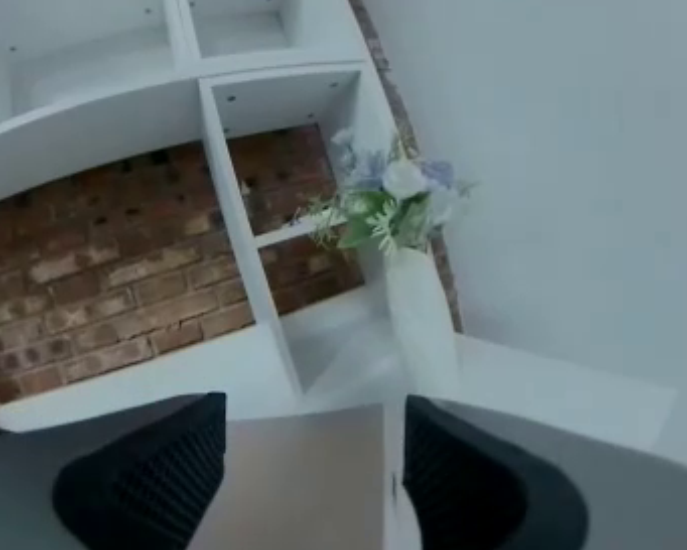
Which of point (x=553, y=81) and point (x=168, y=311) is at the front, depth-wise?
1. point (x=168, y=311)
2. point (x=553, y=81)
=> 2
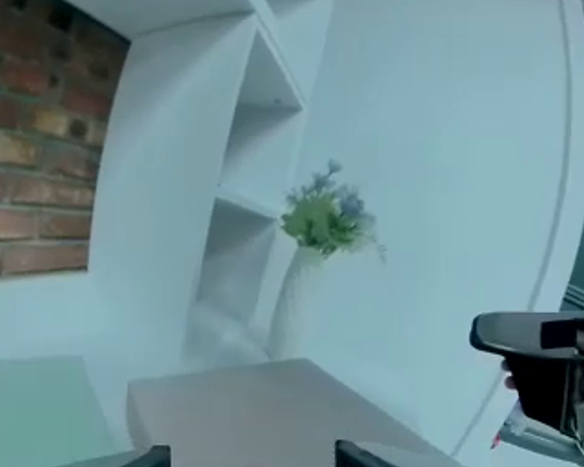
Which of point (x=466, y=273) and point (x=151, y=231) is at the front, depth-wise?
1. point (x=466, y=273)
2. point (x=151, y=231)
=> 2
